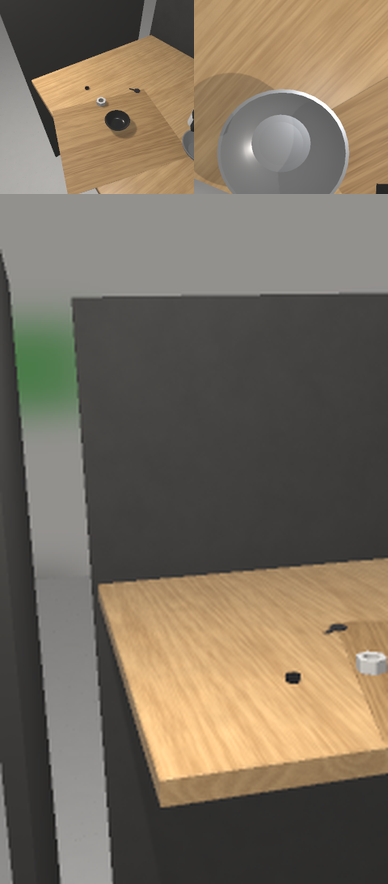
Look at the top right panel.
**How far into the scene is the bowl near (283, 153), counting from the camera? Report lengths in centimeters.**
It's roughly 21.7 centimeters from the lens.

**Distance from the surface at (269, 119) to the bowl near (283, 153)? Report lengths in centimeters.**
I get 3.8 centimeters.

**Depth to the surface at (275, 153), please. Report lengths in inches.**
Close to 8.5 inches.

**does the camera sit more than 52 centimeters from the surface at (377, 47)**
No.

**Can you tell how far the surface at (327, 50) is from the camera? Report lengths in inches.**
The camera is 8.6 inches from the surface at (327, 50).

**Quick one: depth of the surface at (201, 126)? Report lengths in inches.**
Around 8.3 inches.

